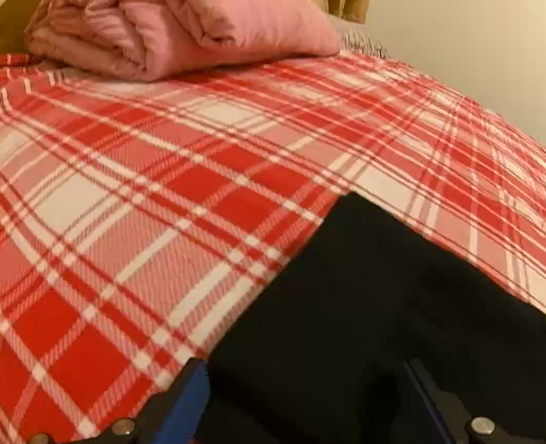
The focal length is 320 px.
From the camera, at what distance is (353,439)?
0.085m

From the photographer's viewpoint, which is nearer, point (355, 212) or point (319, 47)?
point (355, 212)

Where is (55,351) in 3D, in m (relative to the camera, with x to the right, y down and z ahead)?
(-0.105, 0.054, 0.115)

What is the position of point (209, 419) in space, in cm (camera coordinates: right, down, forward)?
(-2.6, 7.1, 9.9)

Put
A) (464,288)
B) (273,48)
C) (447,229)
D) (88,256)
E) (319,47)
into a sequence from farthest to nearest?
(319,47) > (273,48) > (447,229) > (88,256) > (464,288)

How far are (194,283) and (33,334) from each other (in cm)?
9.1

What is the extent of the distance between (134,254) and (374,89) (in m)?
0.513

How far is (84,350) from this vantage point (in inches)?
4.64

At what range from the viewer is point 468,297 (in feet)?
0.413

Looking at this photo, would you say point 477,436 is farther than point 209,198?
No

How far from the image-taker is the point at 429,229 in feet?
0.695

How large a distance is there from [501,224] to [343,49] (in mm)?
825

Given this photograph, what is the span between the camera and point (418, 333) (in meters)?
0.116

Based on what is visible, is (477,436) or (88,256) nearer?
(477,436)

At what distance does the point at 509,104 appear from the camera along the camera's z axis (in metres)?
1.381

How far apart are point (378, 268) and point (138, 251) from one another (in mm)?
121

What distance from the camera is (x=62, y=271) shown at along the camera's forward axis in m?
0.145

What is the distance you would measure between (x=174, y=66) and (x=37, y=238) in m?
0.279

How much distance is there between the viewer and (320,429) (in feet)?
0.289

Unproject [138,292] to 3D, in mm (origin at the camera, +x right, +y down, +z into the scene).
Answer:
(-66, 32, 141)

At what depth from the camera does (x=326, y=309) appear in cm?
11.7

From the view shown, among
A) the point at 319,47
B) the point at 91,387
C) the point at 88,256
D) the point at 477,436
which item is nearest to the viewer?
the point at 477,436

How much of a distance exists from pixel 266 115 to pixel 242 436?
27.7 cm
